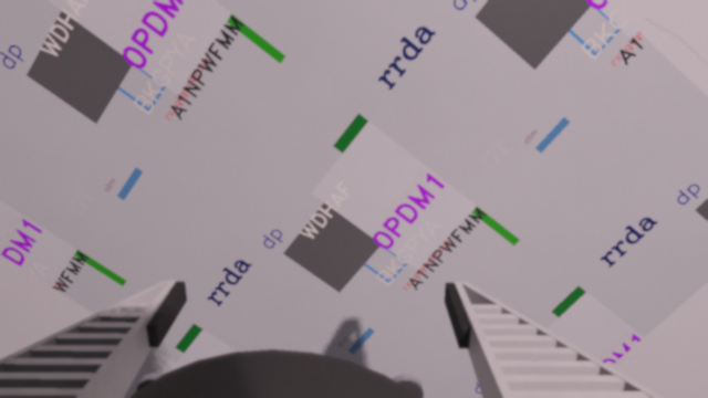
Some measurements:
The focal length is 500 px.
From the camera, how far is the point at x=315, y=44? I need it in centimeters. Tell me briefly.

In camera coordinates, the point at x=315, y=44 has a depth of 17.1 centimeters.

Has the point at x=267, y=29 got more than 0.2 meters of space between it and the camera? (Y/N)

N

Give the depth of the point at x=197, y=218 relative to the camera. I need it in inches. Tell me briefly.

From where the picture was taken, the point at x=197, y=218 is about 7.6 inches away.

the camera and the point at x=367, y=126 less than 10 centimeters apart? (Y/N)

N

